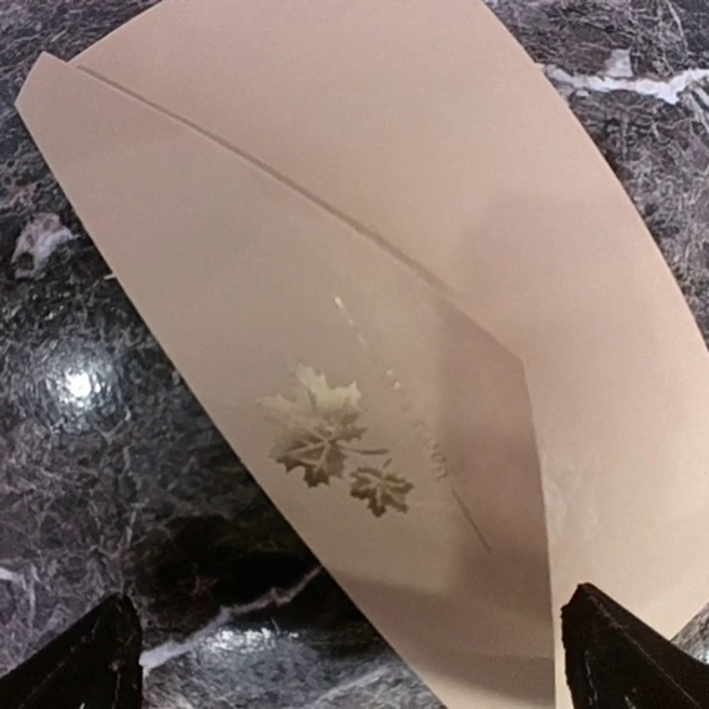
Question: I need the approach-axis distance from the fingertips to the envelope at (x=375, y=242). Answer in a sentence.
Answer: The forward offset of the envelope at (x=375, y=242) from the gripper's fingertips along the tool axis is 4.1 cm.

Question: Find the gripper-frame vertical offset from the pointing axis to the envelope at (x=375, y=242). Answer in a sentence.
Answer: The up/down offset of the envelope at (x=375, y=242) from the tool axis, in gripper coordinates, is 6.7 cm up.

